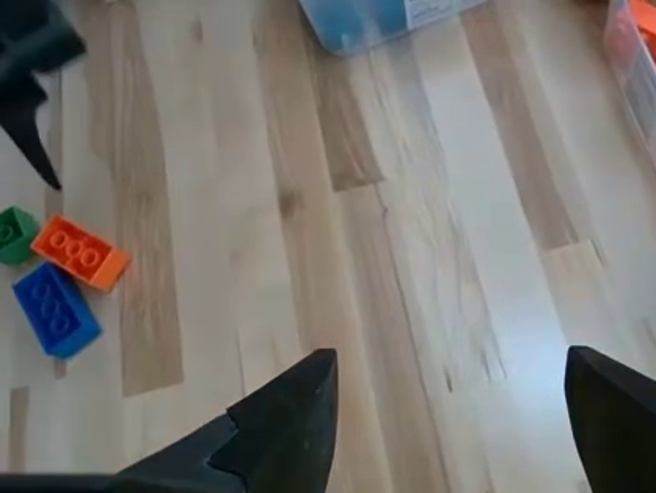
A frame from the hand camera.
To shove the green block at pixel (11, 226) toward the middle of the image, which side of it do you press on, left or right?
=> left
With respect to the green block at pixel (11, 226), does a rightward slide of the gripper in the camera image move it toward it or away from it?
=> away from it
